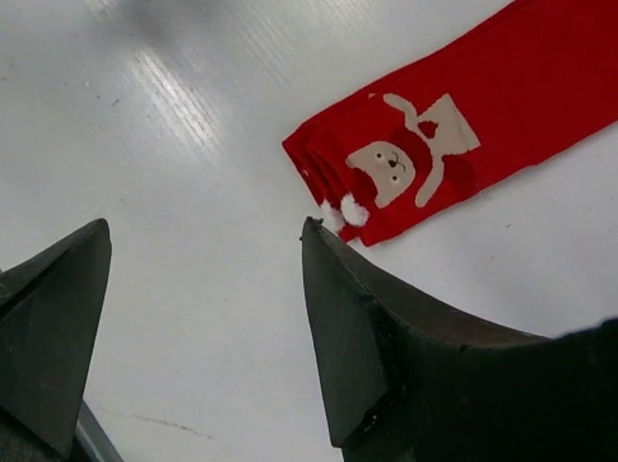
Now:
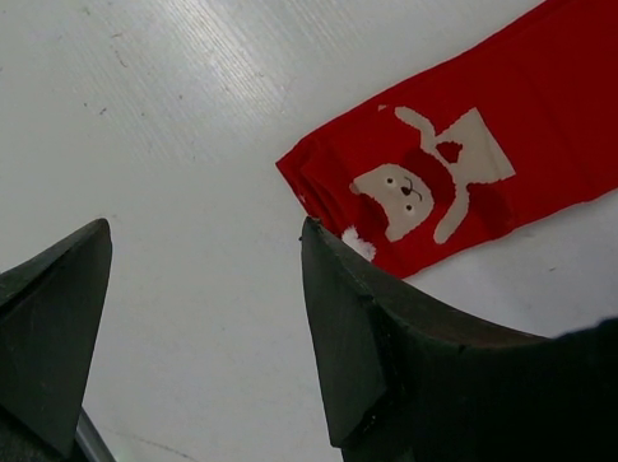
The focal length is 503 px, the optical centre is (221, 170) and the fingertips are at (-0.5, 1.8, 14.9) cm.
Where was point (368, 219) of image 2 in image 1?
[360, 188]
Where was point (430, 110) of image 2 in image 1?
[412, 95]
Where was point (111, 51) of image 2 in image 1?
[126, 48]
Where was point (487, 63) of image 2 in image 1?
[457, 57]
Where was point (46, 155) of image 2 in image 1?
[54, 146]
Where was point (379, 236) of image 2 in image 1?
[370, 203]
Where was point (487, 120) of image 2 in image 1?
[457, 102]
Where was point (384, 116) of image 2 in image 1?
[373, 102]
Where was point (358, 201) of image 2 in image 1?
[353, 174]
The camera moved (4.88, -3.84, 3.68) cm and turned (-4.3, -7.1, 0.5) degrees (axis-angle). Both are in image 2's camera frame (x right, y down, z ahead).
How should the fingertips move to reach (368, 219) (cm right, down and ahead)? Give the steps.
Same point in image 1: (360, 188)
Lens distortion: small
Without the rotation = (360, 188) rotated by (4.3, 7.1, -0.5) degrees = (430, 149)
Shift in y = 149 - 219 = -70 px
Pixels from centre = 149 - 170 = -21 px
Depth = (focal length * move down - pixels from centre * move ahead) / shift = (503 * (-3.84) - (-21) * 3.68) / (-70) = (-1931.52 - (-77.28)) / (-70) = -1854.24 / (-70) = 26.5 cm
Right of the camera = (x - centre x) * depth / focal length = (368 - 221) * 26.5 / 503 = 7.7 cm
Down from the camera = (y - centre y) * depth / focal length = (219 - 170) * 26.5 / 503 = 2.6 cm
From the fingertips = (right, down, depth) - fingertips = (7.7, 2.6, 26.5) - (-0.5, 1.8, 14.9) = (8.2, 0.8, 11.6) cm
Between the fingers? no
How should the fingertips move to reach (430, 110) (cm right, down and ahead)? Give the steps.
Same point in image 1: (412, 95)
Lens distortion: small
Without the rotation = (412, 95) rotated by (4.3, 7.1, -0.5) degrees = (490, 48)
Shift in y = 48 - 110 = -62 px
Pixels from centre = 48 - 170 = -122 px
Depth = (focal length * move down - pixels from centre * move ahead) / shift = (503 * (-3.84) - (-122) * 3.68) / (-62) = (-1931.52 - (-448.96)) / (-62) = -1482.56 / (-62) = 23.9 cm
Right of the camera = (x - centre x) * depth / focal length = (430 - 221) * 23.9 / 503 = 9.9 cm
Down from the camera = (y - centre y) * depth / focal length = (110 - 170) * 23.9 / 503 = -2.9 cm
From the fingertips = (right, down, depth) - fingertips = (9.9, -2.9, 23.9) - (-0.5, 1.8, 14.9) = (10.4, -4.7, 9.0) cm
Between the fingers? no
